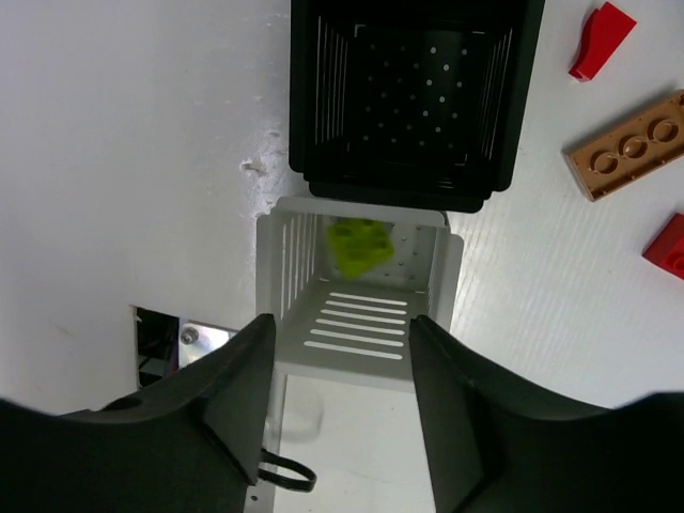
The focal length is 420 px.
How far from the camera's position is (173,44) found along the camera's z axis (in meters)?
0.255

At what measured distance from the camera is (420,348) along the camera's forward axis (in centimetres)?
13.2

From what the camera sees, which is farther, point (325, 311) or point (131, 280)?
point (131, 280)

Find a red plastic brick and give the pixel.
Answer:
(668,246)

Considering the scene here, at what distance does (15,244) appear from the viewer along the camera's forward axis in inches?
12.67

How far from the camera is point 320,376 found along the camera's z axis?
0.684ft

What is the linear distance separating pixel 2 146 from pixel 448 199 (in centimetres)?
32.0

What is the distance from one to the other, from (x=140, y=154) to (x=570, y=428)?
30.2cm

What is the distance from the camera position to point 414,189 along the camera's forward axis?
0.560 ft

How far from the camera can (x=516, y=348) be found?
289 millimetres

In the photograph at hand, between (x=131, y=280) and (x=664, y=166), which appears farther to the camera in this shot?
(x=131, y=280)

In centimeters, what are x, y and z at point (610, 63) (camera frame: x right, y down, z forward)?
(14.2, -10.8, 22.6)

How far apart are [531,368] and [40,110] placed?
38.1cm

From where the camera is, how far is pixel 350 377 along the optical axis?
207 mm

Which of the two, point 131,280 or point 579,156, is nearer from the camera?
point 579,156

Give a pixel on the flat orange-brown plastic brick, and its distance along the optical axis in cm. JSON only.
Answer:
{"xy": [625, 148], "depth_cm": 23.3}

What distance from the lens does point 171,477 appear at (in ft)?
0.202

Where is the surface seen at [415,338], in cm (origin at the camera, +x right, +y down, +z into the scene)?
(2.2, 2.6, 14.1)

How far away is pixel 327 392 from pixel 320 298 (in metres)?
0.092

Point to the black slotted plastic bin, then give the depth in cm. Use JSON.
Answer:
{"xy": [406, 106], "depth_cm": 24.9}
